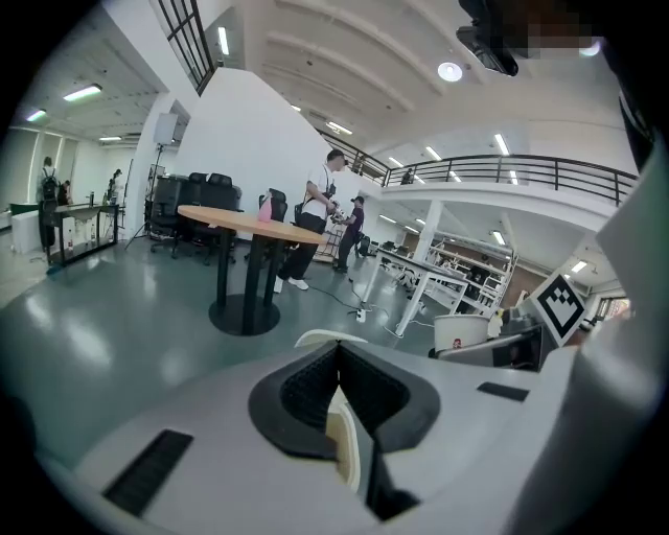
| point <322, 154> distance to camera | 110.0 in |
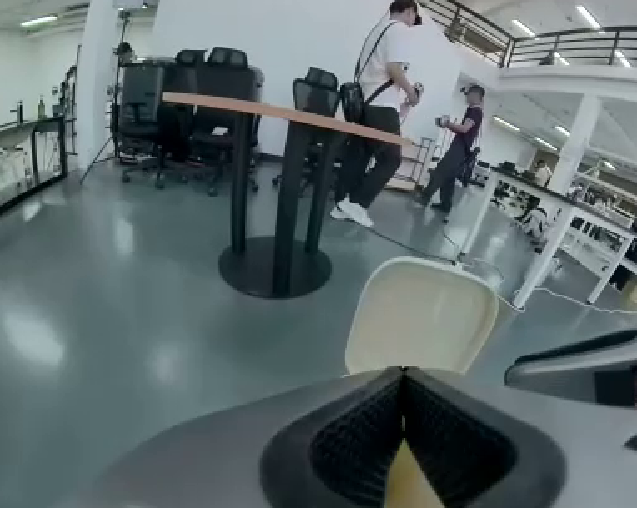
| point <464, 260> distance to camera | 65.9 in |
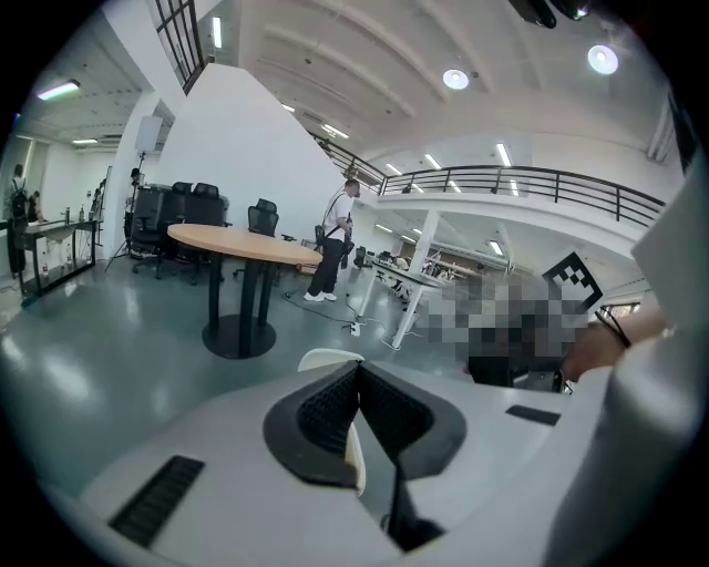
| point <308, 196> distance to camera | 113.8 in |
